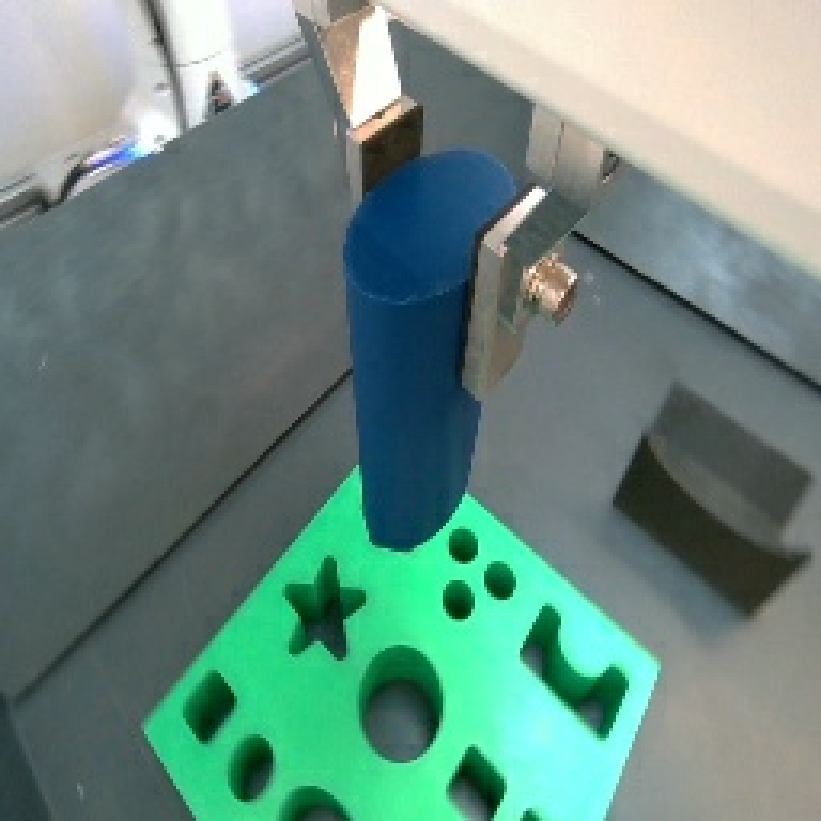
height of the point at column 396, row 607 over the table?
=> 50 mm
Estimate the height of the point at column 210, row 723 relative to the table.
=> 18 mm
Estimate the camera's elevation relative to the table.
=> 372 mm
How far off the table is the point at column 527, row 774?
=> 50 mm
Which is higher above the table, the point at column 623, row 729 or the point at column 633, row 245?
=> the point at column 623, row 729
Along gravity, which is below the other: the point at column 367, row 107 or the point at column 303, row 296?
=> the point at column 303, row 296
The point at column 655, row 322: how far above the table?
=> 0 mm
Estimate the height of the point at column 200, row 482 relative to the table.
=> 20 mm
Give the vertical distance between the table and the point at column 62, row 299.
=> 132 mm
